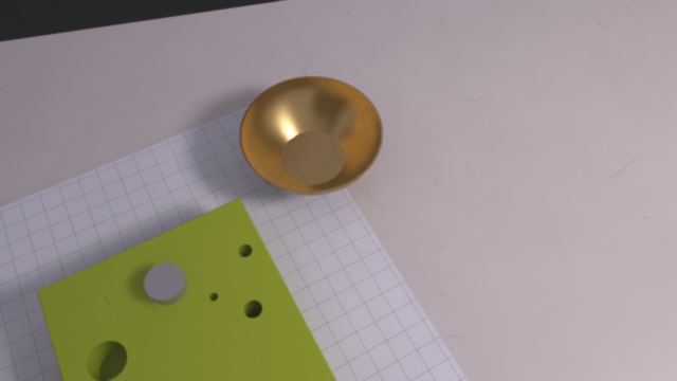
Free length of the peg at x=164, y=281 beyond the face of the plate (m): 0.008m
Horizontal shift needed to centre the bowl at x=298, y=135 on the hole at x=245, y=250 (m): 0.078m
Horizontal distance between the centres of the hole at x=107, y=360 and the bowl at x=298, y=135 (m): 0.153m
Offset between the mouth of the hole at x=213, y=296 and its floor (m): 0.008m
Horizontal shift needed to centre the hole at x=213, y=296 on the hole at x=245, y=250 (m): 0.027m
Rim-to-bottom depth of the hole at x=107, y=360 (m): 0.015m
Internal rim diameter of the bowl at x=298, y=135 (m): 0.078m
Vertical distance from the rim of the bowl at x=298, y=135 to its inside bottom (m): 0.027m
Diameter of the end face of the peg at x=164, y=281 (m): 0.018m
